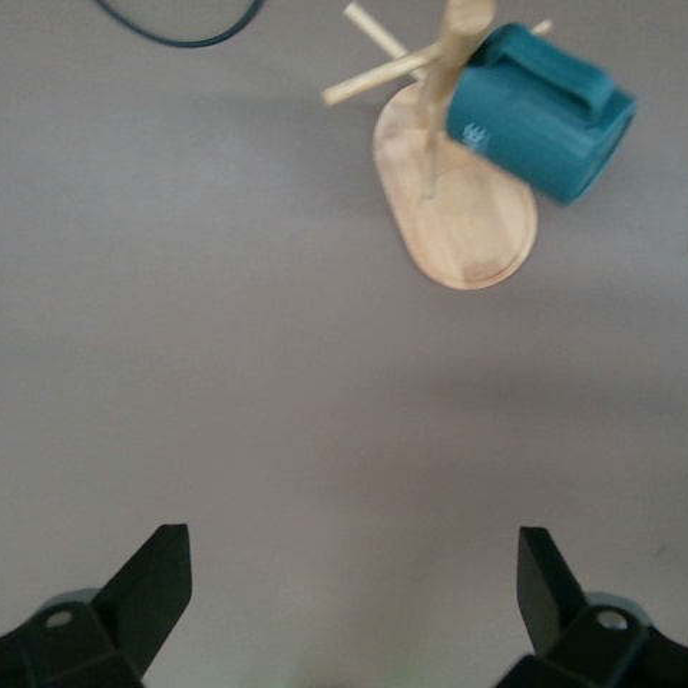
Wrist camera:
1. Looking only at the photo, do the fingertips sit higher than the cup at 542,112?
no
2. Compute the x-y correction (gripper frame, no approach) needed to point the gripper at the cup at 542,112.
right: 10.0 cm; up: 18.7 cm
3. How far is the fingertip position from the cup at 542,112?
27.7 cm
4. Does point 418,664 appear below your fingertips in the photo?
yes
